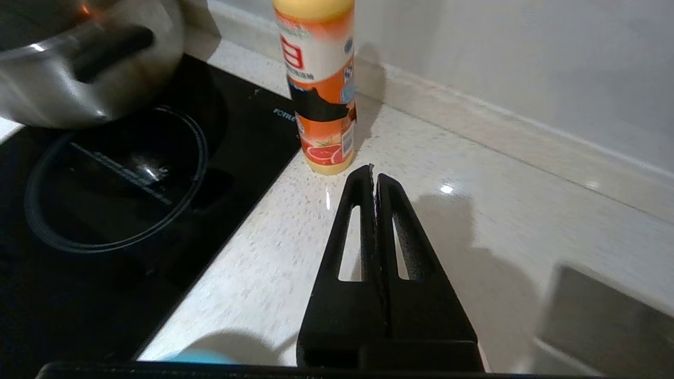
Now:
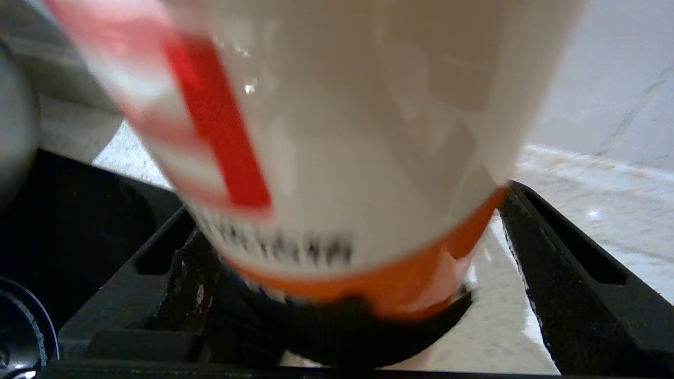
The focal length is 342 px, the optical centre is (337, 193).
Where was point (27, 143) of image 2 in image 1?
[182, 48]
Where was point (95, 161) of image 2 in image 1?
[208, 61]
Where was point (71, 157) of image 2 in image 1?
[197, 58]
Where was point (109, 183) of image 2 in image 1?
[217, 74]
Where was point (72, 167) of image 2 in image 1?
[198, 63]
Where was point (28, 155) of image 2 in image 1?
[181, 54]
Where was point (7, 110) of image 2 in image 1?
[178, 30]
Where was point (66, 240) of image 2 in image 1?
[200, 97]
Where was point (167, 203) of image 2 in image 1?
[247, 87]
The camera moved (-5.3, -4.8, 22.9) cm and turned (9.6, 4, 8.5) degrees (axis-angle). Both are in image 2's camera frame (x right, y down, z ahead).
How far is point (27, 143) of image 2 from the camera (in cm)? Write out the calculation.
In image 1: (182, 48)
Lens distortion: small
Corrected for the turn = (182, 48) rotated by (-9.6, -4, -8.5) degrees = (145, 133)
Shift in x = 145 - 27 = 118 px
Pixels from centre = 145 - 337 = -192 px
Depth = (focal length * move right - pixels from centre * move ahead) / shift = (342 * (-5.3) - (-192) * 22.9) / 118 = (-1812.6 - (-4396.8)) / 118 = 2584.2 / 118 = 21.9 cm
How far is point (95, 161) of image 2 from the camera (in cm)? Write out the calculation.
In image 1: (208, 61)
Lens distortion: small
Corrected for the turn = (208, 61) rotated by (-9.6, -4, -8.5) degrees = (173, 142)
Shift in x = 173 - 95 = 78 px
Pixels from centre = 173 - 337 = -164 px
Depth = (focal length * move right - pixels from centre * move ahead) / shift = (342 * (-5.3) - (-164) * 22.9) / 78 = (-1812.6 - (-3755.6)) / 78 = 1943 / 78 = 24.9 cm
